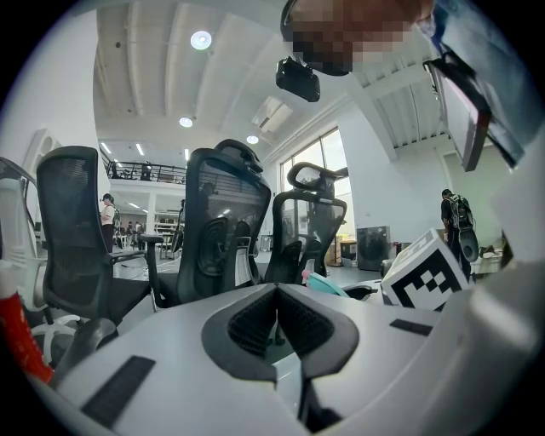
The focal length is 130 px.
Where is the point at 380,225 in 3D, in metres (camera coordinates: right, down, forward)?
(2.487, 0.144, 2.483)

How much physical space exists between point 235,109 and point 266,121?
1.43 metres

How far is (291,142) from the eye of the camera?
14.923ft

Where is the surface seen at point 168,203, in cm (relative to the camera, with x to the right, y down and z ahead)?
(-430.2, -65.5, 439.0)

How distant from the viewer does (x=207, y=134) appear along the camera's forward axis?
15.444 feet

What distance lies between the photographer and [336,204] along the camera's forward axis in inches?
27.53

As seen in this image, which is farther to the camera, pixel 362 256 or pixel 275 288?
pixel 362 256

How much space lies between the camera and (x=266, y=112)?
3.61 metres

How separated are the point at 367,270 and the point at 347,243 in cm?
80.8

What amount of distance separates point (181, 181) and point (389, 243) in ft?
22.37

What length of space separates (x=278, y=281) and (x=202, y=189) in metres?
0.63

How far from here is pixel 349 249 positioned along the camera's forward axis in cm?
271.7

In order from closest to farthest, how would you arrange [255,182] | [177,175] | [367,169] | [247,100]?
[255,182] < [367,169] < [247,100] < [177,175]

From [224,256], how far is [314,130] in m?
4.81

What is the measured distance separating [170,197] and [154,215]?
3.198ft

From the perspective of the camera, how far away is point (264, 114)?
3.70 metres

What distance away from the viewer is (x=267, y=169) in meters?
5.94

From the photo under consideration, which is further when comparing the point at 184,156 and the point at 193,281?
the point at 184,156

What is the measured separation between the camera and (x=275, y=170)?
5590mm

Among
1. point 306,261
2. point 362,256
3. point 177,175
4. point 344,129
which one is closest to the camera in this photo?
point 306,261

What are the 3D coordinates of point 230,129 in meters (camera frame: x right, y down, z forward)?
(-1.845, -3.887, 4.720)

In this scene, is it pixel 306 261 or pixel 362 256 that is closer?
pixel 306 261

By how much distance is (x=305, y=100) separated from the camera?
325.5cm
